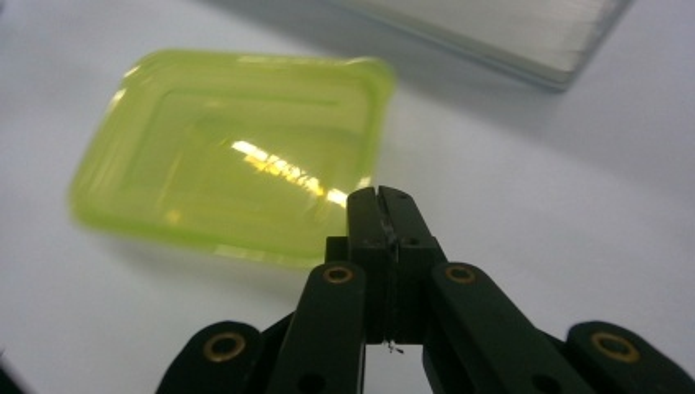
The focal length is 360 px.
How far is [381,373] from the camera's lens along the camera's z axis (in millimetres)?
176

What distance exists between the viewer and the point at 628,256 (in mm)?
181

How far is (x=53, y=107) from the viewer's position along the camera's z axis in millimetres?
268

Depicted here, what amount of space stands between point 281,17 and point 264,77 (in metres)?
0.06

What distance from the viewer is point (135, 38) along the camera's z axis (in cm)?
28.4

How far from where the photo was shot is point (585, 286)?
17.8 cm

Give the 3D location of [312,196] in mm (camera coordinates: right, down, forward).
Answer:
(-21, 0, 214)

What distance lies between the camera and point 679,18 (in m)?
0.23

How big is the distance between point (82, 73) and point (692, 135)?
413 mm

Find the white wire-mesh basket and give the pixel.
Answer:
[507,41]

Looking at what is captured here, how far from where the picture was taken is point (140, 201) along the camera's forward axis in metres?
0.23

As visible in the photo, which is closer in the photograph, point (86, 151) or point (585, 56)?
point (585, 56)

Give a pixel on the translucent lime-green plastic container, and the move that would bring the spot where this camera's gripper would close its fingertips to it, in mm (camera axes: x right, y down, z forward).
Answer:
(228,173), offset (-84, -21, 115)

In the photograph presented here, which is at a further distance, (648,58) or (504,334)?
(648,58)

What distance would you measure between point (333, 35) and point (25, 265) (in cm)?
25.3

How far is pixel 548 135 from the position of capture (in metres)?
0.21

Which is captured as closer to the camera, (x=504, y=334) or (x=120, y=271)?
(x=504, y=334)

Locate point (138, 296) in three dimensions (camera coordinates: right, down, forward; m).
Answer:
(-0.121, 0.058, 0.206)

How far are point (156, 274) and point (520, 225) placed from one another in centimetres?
21.0
